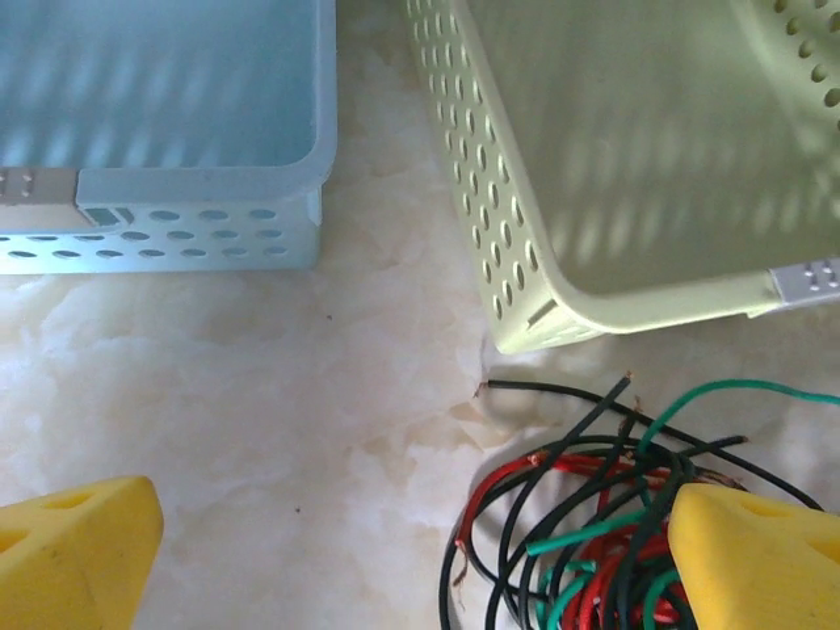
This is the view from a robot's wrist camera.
Gripper-to-pale yellow perforated plastic basket seen at (643, 147) alignment offset, please. Tell me briefly.
The move is 11.1 cm right and 3.7 cm up.
How far is the pale yellow perforated plastic basket seen at (643, 147) from where the picture was taken? Tell me briefly.
I'd estimate 25.1 cm.
